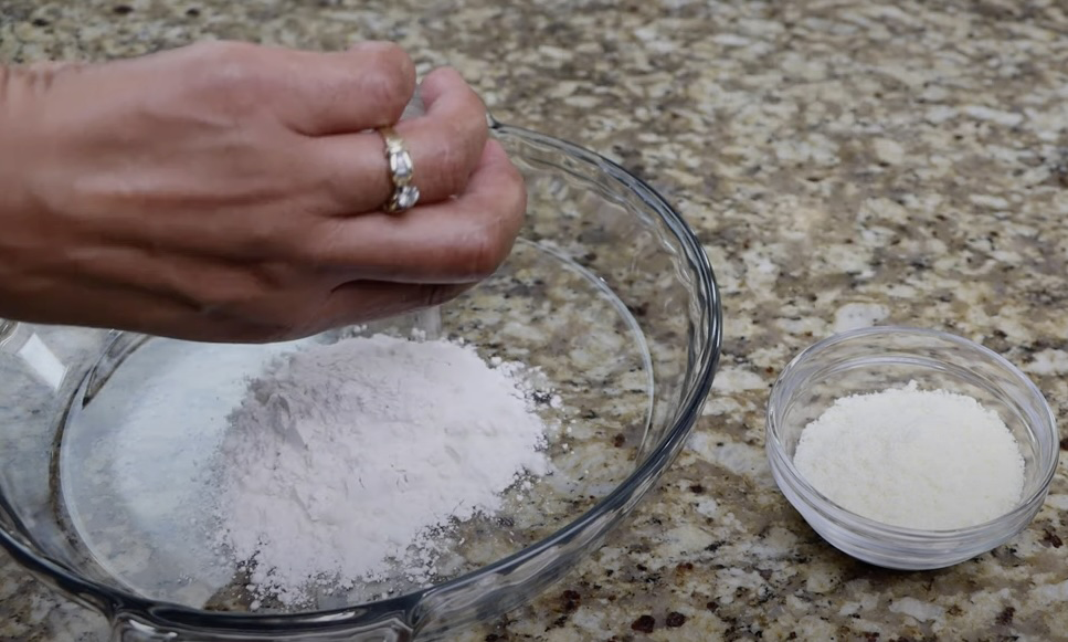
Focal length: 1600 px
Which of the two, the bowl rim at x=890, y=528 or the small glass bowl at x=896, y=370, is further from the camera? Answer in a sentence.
Ranking the bowl rim at x=890, y=528 and the small glass bowl at x=896, y=370 by depth, the farther comes out as the small glass bowl.
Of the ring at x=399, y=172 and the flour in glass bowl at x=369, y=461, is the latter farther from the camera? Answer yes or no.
Yes
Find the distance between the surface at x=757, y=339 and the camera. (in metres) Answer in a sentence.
The distance between the lens and the surface at x=757, y=339 is 0.515m.
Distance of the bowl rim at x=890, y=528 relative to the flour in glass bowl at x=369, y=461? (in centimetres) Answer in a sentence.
The distance of the flour in glass bowl at x=369, y=461 from the bowl rim at x=890, y=528 is about 14.6cm.
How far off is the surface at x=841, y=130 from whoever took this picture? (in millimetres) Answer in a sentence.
Along the camera's viewing axis, the surface at x=841, y=130 is 610mm out.
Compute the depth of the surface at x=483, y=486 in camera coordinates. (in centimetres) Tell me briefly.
The depth of the surface at x=483, y=486 is 45.8cm.
